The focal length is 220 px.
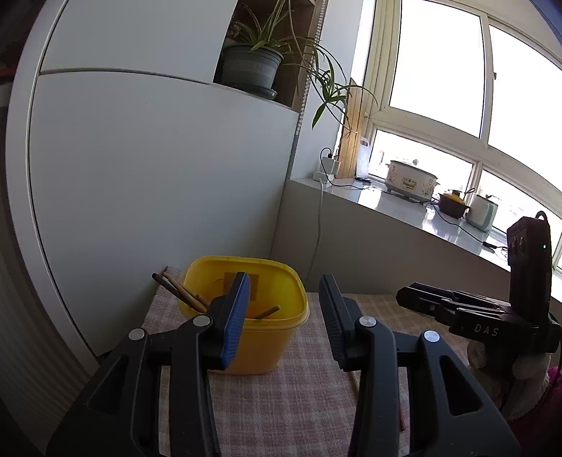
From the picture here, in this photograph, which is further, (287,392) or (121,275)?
(121,275)

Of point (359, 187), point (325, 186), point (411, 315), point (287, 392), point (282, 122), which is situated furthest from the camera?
point (359, 187)

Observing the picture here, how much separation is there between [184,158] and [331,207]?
1.301 feet

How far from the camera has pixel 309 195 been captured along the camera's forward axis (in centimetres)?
62.3

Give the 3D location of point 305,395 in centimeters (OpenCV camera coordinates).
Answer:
(3.4, 23.8, 24.8)

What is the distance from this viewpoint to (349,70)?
0.687 m

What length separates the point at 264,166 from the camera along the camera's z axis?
21.66 inches

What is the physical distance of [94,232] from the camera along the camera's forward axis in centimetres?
25.6

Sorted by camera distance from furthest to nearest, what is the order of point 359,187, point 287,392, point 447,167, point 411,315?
1. point 447,167
2. point 359,187
3. point 411,315
4. point 287,392

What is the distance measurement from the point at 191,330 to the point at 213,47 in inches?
16.67

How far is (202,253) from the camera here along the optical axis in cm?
48.9

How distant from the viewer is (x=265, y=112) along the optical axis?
18.31 inches

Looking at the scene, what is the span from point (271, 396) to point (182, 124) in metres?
0.440

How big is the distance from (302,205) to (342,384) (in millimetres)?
486

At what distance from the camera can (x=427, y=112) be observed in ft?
3.038

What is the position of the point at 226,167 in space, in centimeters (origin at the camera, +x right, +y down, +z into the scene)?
(-11.6, -12.9, 44.9)

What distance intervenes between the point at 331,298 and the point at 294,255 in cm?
60.3

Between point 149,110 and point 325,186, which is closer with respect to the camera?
point 149,110

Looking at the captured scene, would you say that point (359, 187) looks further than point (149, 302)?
Yes

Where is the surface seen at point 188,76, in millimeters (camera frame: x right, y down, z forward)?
(-154, -251, 280)

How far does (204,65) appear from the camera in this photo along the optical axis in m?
0.290

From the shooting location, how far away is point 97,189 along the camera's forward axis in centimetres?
23.9

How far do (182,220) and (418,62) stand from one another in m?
1.462
